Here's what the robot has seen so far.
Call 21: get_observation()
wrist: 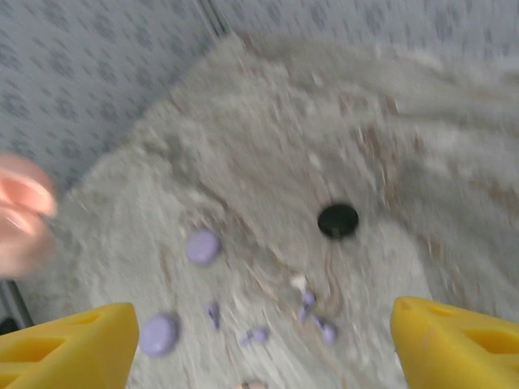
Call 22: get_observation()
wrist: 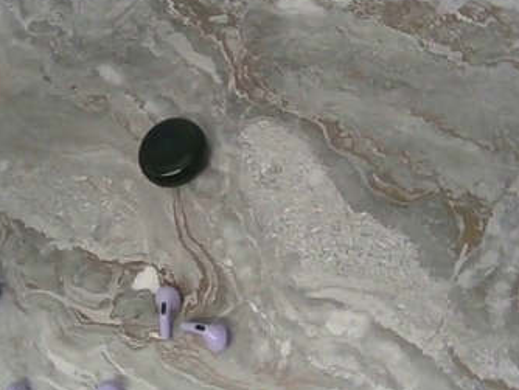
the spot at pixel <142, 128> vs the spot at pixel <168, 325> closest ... The spot at pixel <168, 325>.
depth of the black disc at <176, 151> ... 399 mm.
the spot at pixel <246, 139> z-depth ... 408 mm.
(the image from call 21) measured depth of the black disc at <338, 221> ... 375 mm.
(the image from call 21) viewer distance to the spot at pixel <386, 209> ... 382 mm.
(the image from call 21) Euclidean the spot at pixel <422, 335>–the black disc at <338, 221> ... 302 mm.
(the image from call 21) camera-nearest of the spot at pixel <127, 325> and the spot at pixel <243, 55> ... The spot at pixel <127, 325>.
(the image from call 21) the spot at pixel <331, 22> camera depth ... 600 mm.
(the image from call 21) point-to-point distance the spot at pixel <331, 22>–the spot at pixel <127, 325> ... 652 mm.
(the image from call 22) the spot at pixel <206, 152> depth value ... 403 mm.
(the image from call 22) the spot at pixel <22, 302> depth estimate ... 420 mm.
